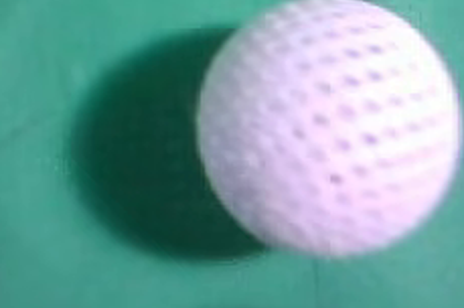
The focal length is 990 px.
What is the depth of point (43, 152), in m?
0.181
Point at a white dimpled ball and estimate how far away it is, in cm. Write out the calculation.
Location: (329, 114)
Endpoints: (197, 126), (460, 126)
Apparent size = 460 − 197 = 263 px
True size ≈ 3.8 cm
Distance from the camera = focal length × true size / apparent size = 990 × 3.8 / 263 = 14.3 cm
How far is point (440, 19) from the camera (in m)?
0.179
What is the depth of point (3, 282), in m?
0.181
